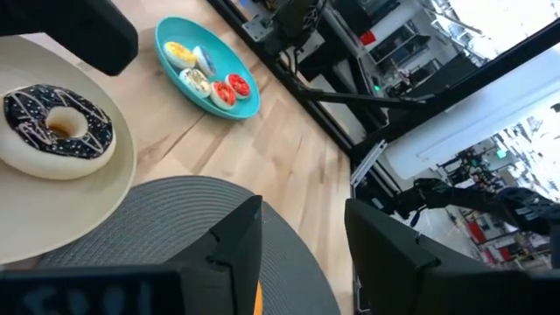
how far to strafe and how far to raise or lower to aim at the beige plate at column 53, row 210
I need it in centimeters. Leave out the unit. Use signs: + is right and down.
-18.5, 5.4
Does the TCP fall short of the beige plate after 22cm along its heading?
No.
